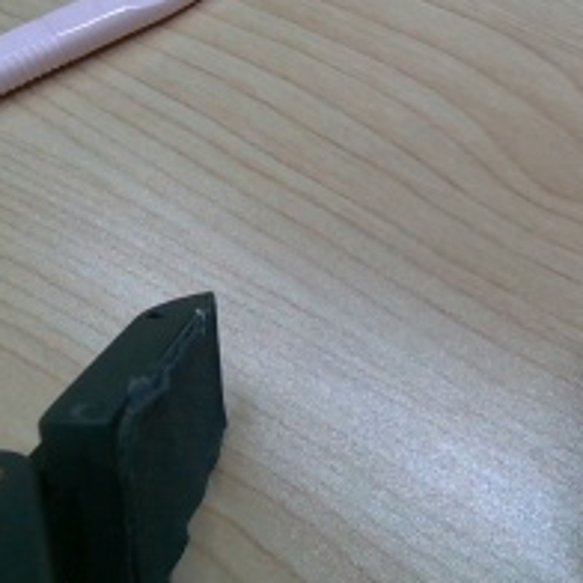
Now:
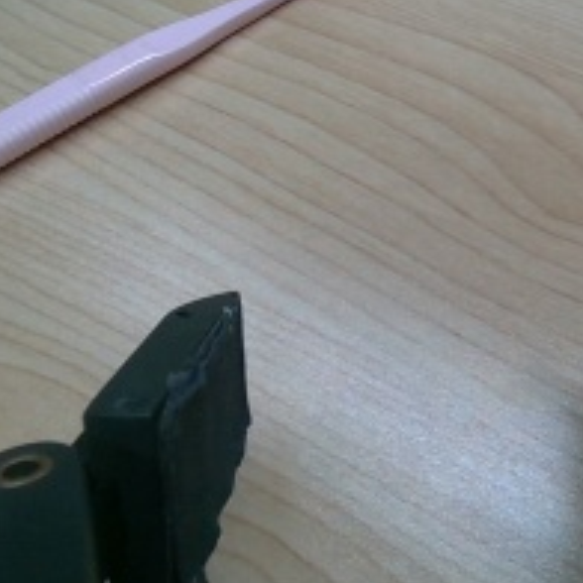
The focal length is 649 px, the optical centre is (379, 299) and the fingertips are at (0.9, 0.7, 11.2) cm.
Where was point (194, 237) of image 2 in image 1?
[161, 198]
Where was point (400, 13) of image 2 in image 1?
out of view
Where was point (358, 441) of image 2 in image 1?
[330, 422]
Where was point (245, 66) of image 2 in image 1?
[226, 24]
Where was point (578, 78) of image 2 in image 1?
[579, 53]
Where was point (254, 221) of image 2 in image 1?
[228, 184]
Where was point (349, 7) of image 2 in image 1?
out of view
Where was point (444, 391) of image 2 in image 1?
[427, 371]
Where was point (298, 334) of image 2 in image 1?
[271, 305]
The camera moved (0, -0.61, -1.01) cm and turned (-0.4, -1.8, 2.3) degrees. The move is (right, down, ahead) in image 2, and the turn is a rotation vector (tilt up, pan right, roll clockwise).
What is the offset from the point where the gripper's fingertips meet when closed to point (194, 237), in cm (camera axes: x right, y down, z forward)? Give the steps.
Same point in image 1: (161, 198)
Lens distortion: small
Without the rotation = (161, 198) rotated by (0.4, 1.8, -2.3) degrees = (179, 203)
Parallax in y = 203 − 237 = -34 px
Pixels from centre = 203 − 299 = -96 px
Depth = (focal length × move down − pixels from centre × move ahead) ÷ parallax = (649 × (-0.61) − (-96) × (-1.01)) ÷ (-34) = (-395.89 − 96.96) ÷ (-34) = -492.85 ÷ (-34) = 14.5 cm
Right of the camera = (x − centre x) × depth ÷ focal length = (194 − 379) × 14.5 ÷ 649 = -4.1 cm
Down from the camera = (y − centre y) × depth ÷ focal length = (237 − 299) × 14.5 ÷ 649 = -1.4 cm
From the fingertips = (right, down, depth) − fingertips = (-4.1, -1.4, 14.5) − (0.9, 0.7, 11.2) = (-5.0, -2.1, 3.3) cm
Is that point where the fingertips would close? no
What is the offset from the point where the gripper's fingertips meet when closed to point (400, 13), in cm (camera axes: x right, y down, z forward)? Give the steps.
Same point in image 1: out of view, so can't triangulate
Depth ≈ 17.4 cm
Right of the camera = (x − centre x) × depth ÷ focal length = (400 − 379) × 17.4 ÷ 649 = 0.6 cm
Down from the camera = (y − centre y) × depth ÷ focal length = (13 − 299) × 17.4 ÷ 649 = -7.7 cm
From the fingertips = (right, down, depth) − fingertips = (0.6, -7.7, 17.4) − (0.9, 0.7, 11.2) = (-0.3, -8.4, 6.2) cm
Is that point where the fingertips would close? no
